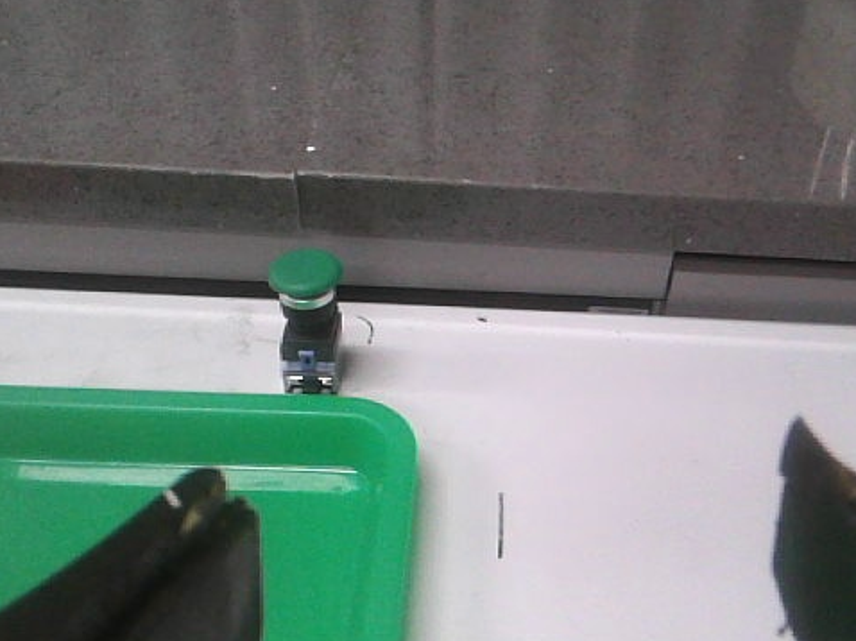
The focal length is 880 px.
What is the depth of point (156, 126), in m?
0.533
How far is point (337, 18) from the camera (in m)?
0.689
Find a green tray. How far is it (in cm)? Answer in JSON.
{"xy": [34, 470], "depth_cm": 43.7}
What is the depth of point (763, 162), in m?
0.540
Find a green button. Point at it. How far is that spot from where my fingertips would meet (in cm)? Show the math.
Where the fingertips would meet: pixel (514, 525), depth ≈ 11.7 cm
Green button: pixel (308, 273), depth ≈ 45.7 cm
Ahead = object depth − fingertip depth = 45.7 − 11.7 = 34.0 cm
Right of the fingertips ≈ -9.8 cm
Down from the fingertips ≈ -3.7 cm
Total distance = √(ahead² + right² + down²) = √(34.0² + (-9.8)² + (-3.7)²) = 35.6 cm
